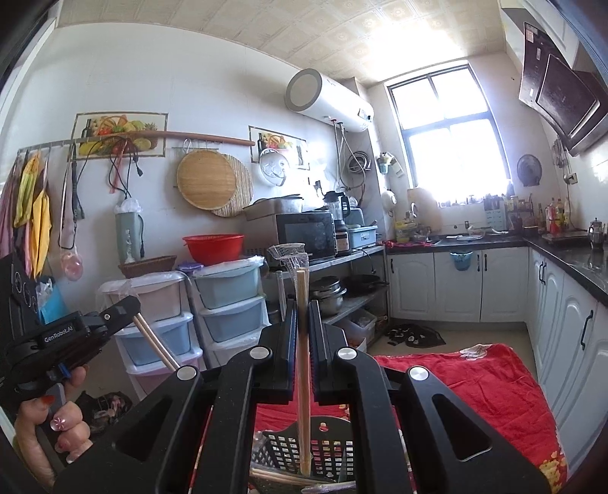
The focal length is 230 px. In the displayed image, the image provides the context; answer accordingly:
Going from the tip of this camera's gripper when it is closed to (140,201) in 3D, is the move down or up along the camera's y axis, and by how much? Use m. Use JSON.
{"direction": "up", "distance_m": 0.282}

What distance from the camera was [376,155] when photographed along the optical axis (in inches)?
87.28

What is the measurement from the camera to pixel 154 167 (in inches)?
39.82

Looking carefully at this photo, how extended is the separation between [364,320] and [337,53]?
247.2 centimetres

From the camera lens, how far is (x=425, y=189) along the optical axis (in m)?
2.094

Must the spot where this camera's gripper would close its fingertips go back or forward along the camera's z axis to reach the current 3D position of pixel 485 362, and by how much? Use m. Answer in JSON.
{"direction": "forward", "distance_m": 0.263}

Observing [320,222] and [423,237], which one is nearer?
[320,222]

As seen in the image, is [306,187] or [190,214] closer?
[190,214]

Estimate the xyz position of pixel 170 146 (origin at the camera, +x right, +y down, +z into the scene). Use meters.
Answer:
(-0.743, -0.589, 1.073)

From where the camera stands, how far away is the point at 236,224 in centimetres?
137.9

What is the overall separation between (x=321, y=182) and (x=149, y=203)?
1427mm

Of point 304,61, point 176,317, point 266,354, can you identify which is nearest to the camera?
point 266,354

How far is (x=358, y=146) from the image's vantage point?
87.01 inches

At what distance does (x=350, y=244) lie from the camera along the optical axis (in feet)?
5.400

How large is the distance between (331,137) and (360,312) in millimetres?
1691

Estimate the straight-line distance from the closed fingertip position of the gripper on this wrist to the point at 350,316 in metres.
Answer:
1.628

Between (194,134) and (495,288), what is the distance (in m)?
2.324

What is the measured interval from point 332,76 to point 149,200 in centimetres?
233.3

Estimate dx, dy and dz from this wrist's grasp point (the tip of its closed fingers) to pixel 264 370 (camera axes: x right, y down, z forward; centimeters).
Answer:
(-1.4, 0.6, -5.5)

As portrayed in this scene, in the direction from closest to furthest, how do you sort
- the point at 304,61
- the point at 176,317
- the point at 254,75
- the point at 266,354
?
the point at 266,354 < the point at 176,317 < the point at 254,75 < the point at 304,61

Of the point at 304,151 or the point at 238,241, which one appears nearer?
the point at 238,241

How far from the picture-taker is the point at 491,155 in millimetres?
1609

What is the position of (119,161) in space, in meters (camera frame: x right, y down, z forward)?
(-0.941, -0.458, 0.861)

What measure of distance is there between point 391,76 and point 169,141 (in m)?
2.544

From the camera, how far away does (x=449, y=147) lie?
193.4cm

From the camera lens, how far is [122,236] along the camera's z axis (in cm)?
85.1

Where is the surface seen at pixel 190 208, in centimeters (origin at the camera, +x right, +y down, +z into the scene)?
(-61.1, -23.3, 117.1)
